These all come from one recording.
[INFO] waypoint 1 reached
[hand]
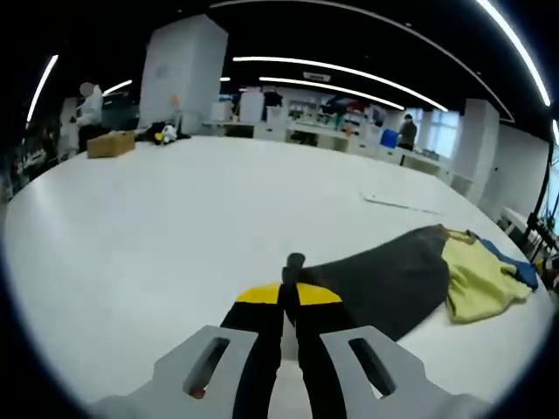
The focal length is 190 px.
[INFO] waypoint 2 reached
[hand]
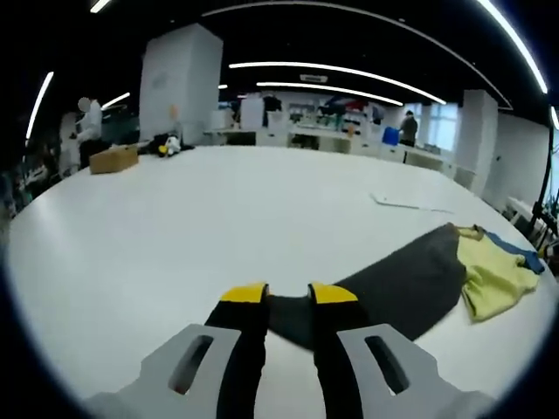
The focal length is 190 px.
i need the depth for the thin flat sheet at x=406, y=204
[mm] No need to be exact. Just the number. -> 396
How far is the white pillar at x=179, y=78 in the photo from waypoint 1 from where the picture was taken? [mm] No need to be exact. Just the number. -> 1765
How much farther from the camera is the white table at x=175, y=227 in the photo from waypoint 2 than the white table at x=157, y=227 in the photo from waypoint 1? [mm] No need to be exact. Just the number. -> 43
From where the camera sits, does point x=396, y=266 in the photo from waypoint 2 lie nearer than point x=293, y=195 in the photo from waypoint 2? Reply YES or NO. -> YES
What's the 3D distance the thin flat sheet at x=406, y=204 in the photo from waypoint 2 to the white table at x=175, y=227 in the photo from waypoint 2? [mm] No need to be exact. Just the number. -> 503
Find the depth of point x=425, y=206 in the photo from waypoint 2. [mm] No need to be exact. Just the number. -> 399
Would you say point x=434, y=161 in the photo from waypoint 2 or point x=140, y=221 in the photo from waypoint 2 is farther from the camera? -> point x=434, y=161 in the photo from waypoint 2
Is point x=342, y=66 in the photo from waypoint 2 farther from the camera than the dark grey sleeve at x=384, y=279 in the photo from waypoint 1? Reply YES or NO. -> YES
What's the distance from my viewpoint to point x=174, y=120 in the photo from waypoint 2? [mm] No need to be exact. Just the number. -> 2089
